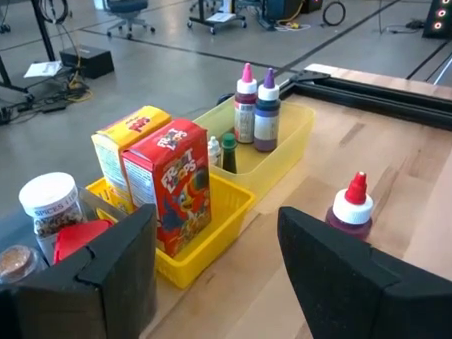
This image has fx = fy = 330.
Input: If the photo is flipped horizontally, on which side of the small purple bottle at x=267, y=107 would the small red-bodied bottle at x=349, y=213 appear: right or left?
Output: left
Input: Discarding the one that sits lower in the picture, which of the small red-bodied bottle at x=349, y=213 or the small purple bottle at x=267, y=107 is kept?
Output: the small purple bottle
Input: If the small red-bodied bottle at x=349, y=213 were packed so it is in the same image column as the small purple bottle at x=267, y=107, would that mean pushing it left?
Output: yes
